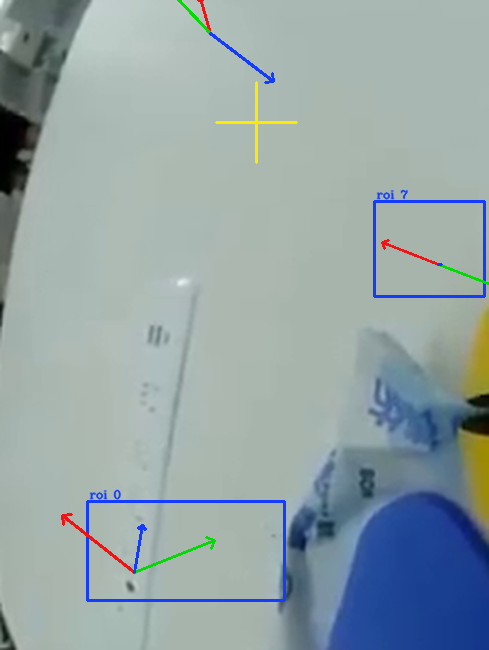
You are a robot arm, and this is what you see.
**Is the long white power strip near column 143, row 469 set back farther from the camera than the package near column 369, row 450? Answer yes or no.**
yes

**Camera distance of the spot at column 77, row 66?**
I'd say 25.1 inches.

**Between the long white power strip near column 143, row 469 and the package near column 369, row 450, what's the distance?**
It comes to 8.2 inches.

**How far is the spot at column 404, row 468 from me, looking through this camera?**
It's roughly 5.6 inches from the lens.

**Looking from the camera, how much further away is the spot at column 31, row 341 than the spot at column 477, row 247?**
Looks like 16.4 inches.

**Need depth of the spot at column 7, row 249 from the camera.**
I'd estimate 98.0 inches.

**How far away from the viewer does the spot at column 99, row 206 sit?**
I'd say 16.9 inches.

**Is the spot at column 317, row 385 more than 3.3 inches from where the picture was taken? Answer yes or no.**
yes

